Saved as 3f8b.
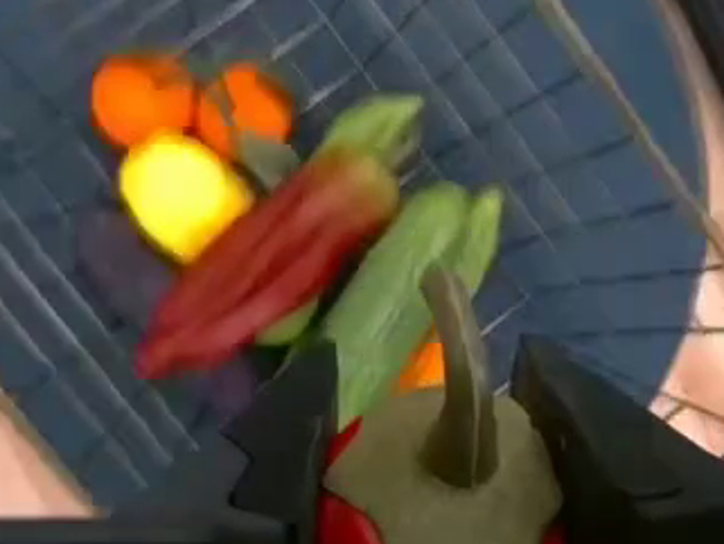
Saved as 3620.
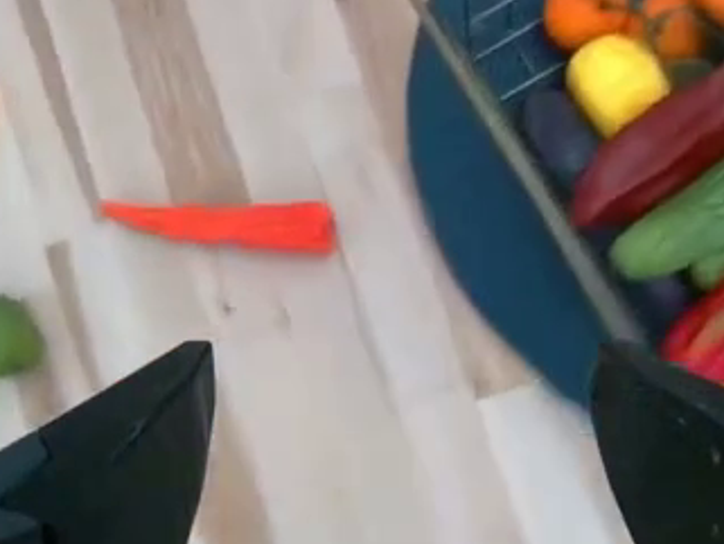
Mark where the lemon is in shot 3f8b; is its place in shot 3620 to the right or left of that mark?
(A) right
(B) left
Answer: (A) right
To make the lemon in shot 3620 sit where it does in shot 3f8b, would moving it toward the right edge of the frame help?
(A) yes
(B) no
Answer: (B) no
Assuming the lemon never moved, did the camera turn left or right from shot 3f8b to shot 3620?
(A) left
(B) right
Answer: (A) left
